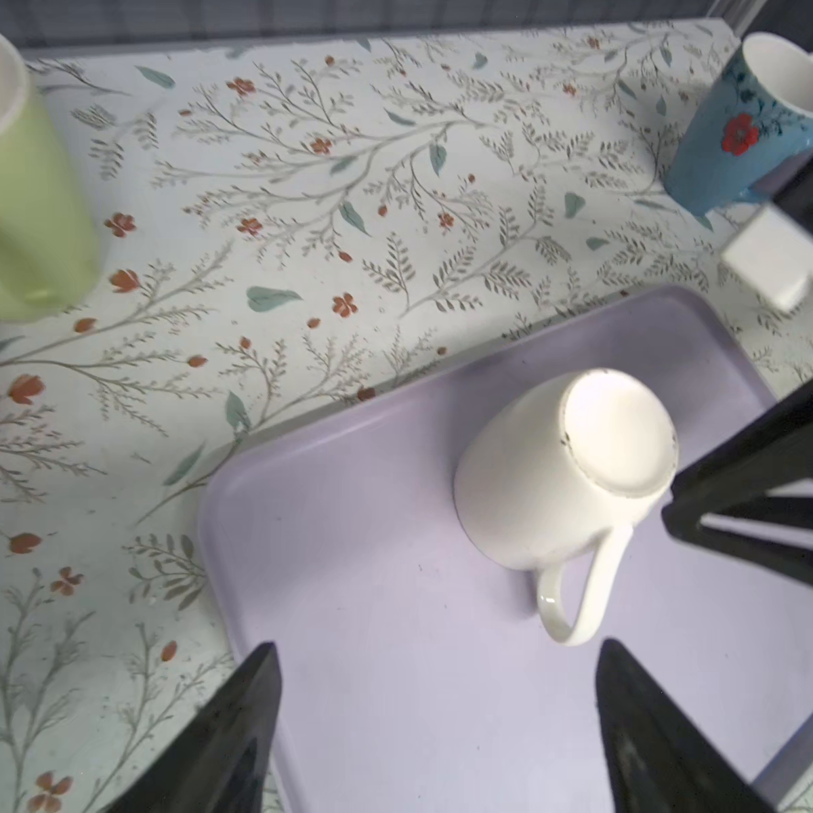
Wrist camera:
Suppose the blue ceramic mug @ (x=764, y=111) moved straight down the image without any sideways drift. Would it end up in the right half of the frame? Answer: yes
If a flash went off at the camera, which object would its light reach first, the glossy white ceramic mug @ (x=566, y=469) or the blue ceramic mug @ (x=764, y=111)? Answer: the glossy white ceramic mug
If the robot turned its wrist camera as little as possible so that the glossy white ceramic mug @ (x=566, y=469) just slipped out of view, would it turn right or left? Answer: left
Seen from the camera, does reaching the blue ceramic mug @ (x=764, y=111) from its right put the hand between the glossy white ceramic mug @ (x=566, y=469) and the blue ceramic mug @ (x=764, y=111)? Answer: no
